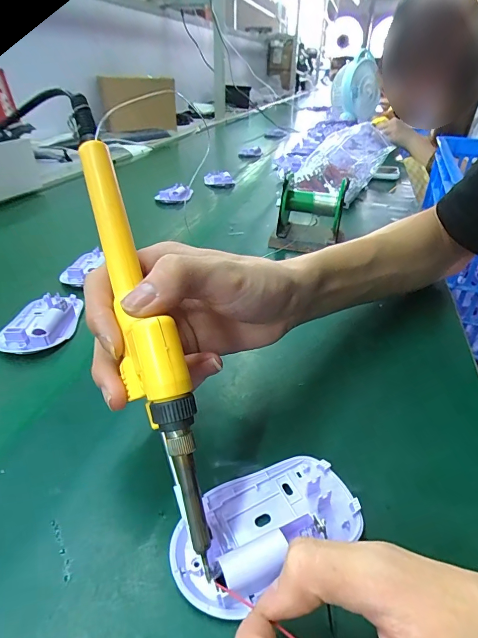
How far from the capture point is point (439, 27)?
90.0 cm

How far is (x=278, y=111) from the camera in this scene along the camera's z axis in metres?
2.268

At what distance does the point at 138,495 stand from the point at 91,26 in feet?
4.251

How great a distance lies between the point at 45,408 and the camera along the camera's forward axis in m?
0.268

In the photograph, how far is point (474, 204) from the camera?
321 millimetres

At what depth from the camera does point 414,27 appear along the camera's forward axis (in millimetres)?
877

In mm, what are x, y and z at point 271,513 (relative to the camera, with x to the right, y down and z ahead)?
(17, 104, 203)

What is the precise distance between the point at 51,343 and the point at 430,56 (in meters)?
1.112

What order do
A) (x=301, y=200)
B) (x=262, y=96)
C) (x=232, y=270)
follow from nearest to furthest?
1. (x=232, y=270)
2. (x=301, y=200)
3. (x=262, y=96)

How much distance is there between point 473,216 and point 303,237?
0.714 feet

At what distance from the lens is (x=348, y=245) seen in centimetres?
30.4

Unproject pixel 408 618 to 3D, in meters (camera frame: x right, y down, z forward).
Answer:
(0.056, 0.100, 0.126)

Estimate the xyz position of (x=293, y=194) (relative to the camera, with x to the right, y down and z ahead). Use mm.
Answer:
(71, -161, 492)

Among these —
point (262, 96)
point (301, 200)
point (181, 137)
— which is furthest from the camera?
point (262, 96)

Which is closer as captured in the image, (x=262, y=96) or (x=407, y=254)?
(x=407, y=254)

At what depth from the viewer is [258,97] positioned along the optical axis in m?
2.130

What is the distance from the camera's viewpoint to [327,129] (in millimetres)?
1225

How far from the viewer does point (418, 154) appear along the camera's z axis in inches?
38.68

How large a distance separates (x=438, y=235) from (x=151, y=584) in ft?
1.159

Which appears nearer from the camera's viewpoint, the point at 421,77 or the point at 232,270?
the point at 232,270

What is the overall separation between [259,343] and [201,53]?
181.7cm

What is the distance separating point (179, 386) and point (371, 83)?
1.582m

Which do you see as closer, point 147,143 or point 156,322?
point 156,322
